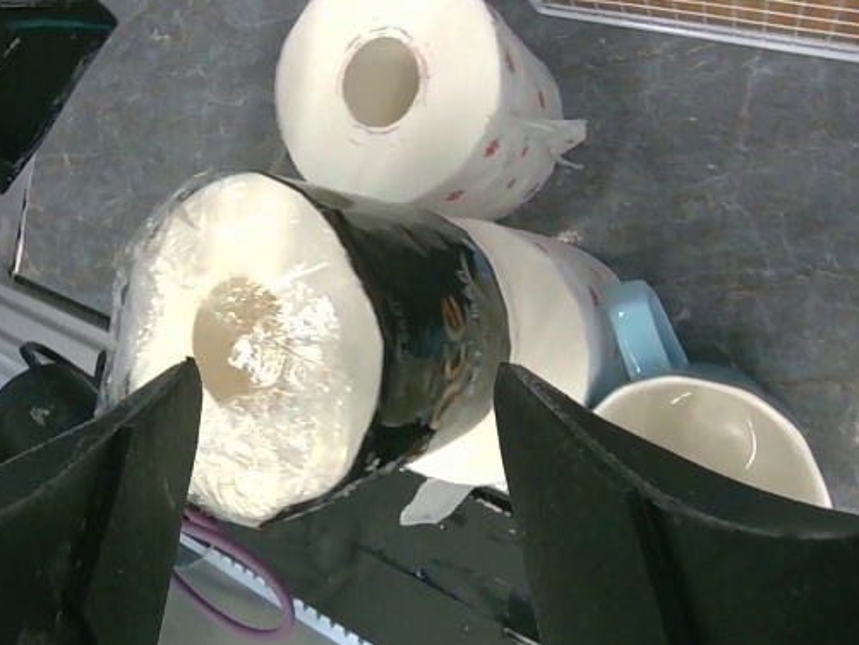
gripper lateral delta to the dark roll @ (414, 333) (cm; use signs: + is left): -1.9
axial distance tip to the dark roll @ (414, 333) (cm): 3.0
